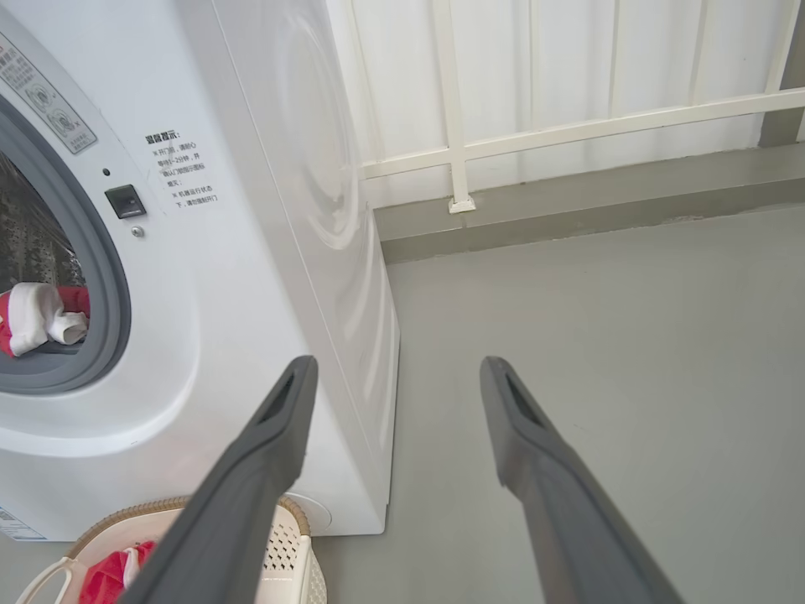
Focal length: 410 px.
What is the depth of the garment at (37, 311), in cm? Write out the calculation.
True span ≈ 6.7 cm
Edges: (31, 283), (45, 341)
Apparent span = sqrt((45 - 31)^2 + (341 - 283)^2) = 60 px
Depth = focal length * true span / apparent span = 410 * 6.7 / 60 = 45.8 cm
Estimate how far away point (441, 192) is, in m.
1.172
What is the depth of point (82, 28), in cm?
21.8
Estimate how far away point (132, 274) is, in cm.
33.0
